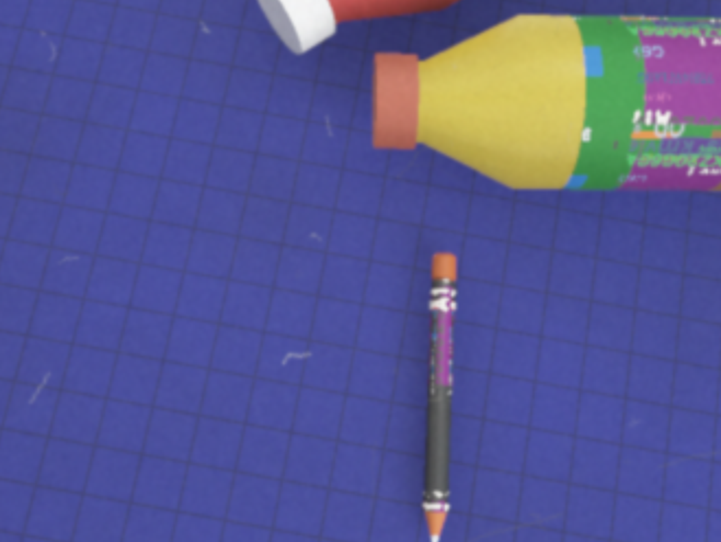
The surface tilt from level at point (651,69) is 1 deg.
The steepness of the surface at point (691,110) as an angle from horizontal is 27 deg.
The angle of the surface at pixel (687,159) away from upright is 30 deg.
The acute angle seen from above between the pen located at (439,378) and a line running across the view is 87 deg.
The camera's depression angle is 77 deg.
